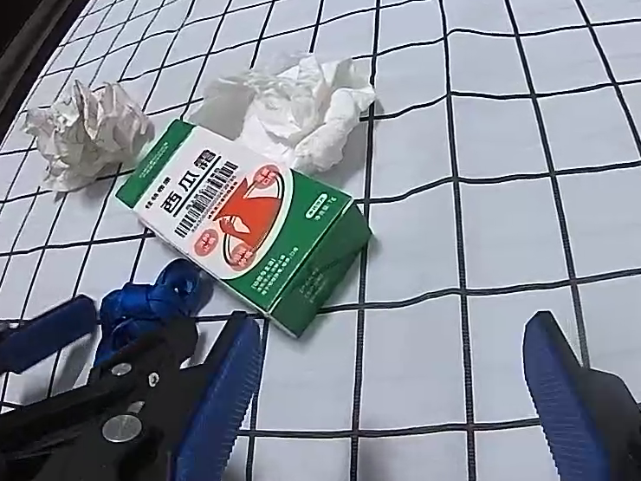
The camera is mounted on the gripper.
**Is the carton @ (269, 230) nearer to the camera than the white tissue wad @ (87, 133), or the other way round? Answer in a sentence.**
Between the carton @ (269, 230) and the white tissue wad @ (87, 133), the nearer to the camera turns out to be the carton.

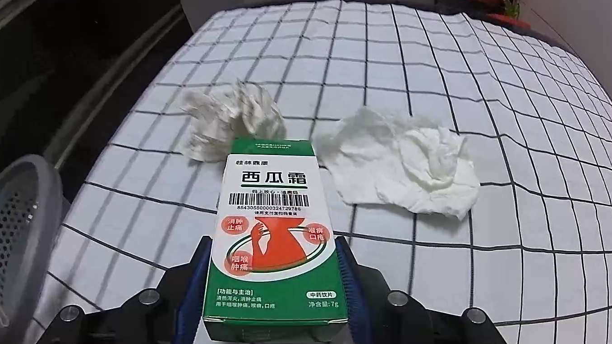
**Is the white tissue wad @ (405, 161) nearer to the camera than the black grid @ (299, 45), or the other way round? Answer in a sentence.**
Between the white tissue wad @ (405, 161) and the black grid @ (299, 45), the nearer to the camera turns out to be the white tissue wad.

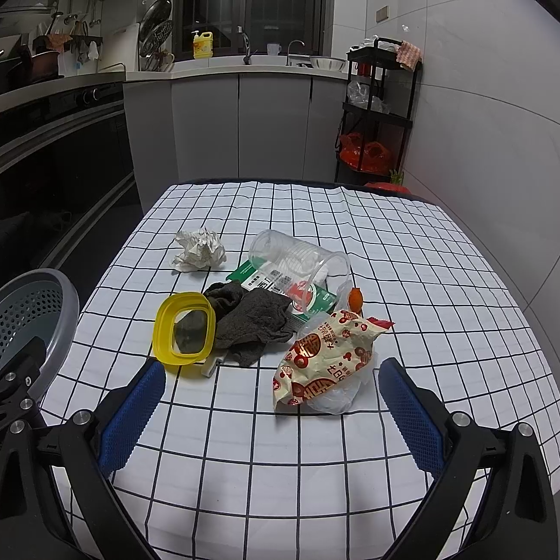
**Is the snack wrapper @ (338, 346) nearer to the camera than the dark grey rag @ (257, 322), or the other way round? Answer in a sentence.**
Between the snack wrapper @ (338, 346) and the dark grey rag @ (257, 322), the nearer to the camera turns out to be the snack wrapper.

